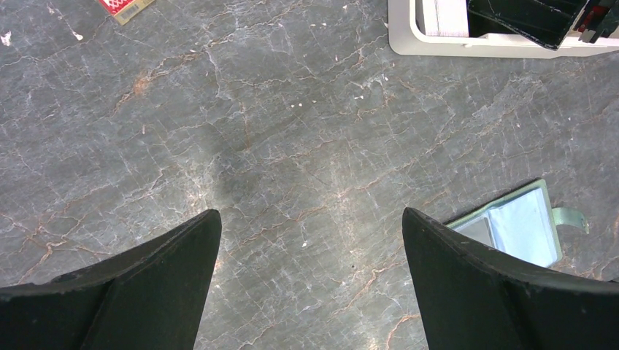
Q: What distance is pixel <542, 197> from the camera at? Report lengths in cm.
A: 35.6 centimetres.
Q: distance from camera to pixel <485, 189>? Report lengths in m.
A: 0.346 metres.
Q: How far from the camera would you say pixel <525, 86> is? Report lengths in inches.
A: 13.6 inches.
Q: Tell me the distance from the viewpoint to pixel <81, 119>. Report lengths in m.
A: 0.254 metres.
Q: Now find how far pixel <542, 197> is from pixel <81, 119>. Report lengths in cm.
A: 46.6 centimetres.
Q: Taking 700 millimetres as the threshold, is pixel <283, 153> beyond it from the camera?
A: No.
